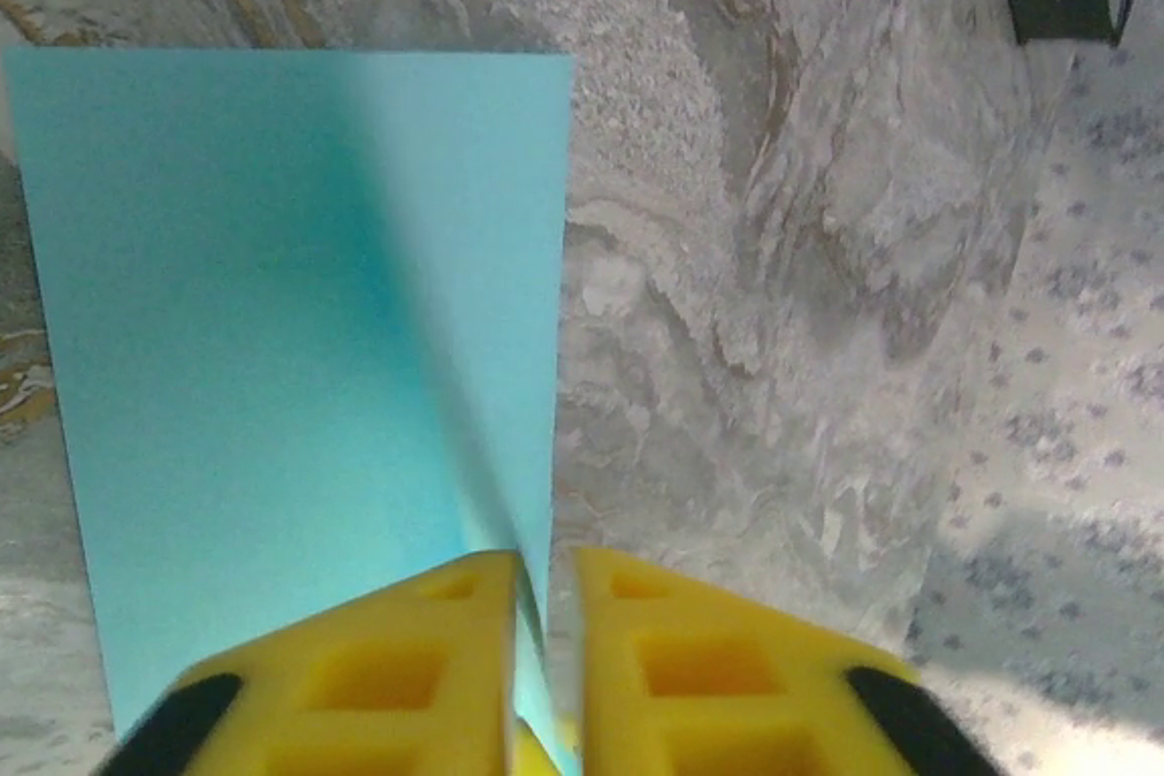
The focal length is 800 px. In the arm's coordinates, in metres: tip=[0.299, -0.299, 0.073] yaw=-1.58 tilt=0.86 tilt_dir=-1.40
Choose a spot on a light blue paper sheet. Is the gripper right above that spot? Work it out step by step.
Light blue paper sheet: pixel (298, 250)
Where the gripper would land: (274, 437)
Offset right in the image ≈ 0.007 m
Offset up in the image ≈ 0.030 m
Image right, in the arm's axes = (cos(yaw), sin(yaw)) = (cos(-1.58), sin(-1.58)) = (-0.009, -1.000)
Image up, in the arm's axes = (-sin(yaw), cos(yaw)) = (1.000, -0.009)
Move = offset right × image right + offset up × image up = 0.007 × (-0.009, -1.000) + 0.030 × (1.000, -0.009) = (0.030, -0.007) m
Target = tip + move = (0.299, -0.299) + (0.030, -0.007) = (0.329, -0.306) m
Length of the move = √(0.030² + (-0.007)²) = 0.031 m
Lined up (within 0.02 m)? 0.031 ≥ 0.02, so no
